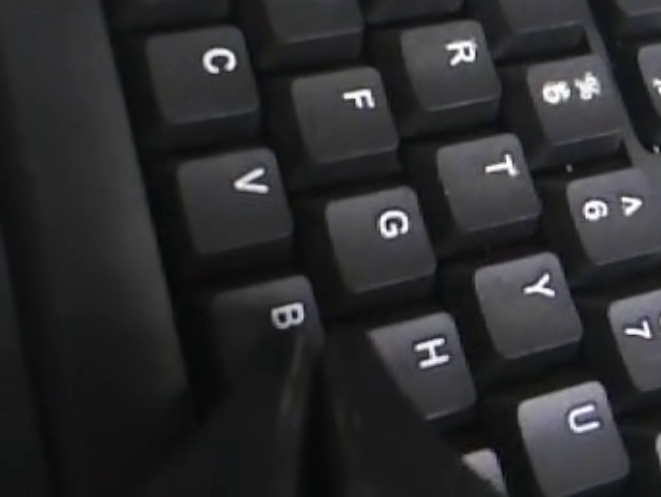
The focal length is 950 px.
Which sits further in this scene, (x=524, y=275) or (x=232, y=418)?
(x=524, y=275)

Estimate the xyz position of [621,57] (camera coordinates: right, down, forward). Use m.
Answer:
(0.048, -0.032, 0.157)

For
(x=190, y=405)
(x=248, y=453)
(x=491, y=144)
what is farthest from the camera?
(x=491, y=144)

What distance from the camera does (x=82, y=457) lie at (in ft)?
0.394

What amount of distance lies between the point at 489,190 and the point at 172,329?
52 mm

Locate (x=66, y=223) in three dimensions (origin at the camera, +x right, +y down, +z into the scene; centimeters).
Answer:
(-3.5, -0.3, 12.5)

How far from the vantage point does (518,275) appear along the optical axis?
14.1cm

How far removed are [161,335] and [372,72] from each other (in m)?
0.050

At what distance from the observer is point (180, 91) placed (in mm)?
133

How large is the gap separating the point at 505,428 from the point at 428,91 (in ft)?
0.165

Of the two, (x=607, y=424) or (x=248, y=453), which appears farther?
(x=607, y=424)

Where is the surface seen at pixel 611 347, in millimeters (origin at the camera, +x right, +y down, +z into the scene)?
(41, 14, 143)

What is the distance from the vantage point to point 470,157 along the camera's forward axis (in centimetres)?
14.3

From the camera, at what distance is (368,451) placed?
3.42 inches

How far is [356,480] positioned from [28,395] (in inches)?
2.23

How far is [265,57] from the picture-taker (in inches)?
5.47

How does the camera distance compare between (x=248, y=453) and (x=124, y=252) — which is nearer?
(x=248, y=453)

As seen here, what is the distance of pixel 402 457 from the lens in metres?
0.086

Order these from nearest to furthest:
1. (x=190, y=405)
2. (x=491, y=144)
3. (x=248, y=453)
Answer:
(x=248, y=453)
(x=190, y=405)
(x=491, y=144)

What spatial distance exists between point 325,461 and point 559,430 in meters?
0.048

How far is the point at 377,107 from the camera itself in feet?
0.462

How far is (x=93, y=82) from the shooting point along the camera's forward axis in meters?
0.130

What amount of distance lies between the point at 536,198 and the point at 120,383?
0.219 ft
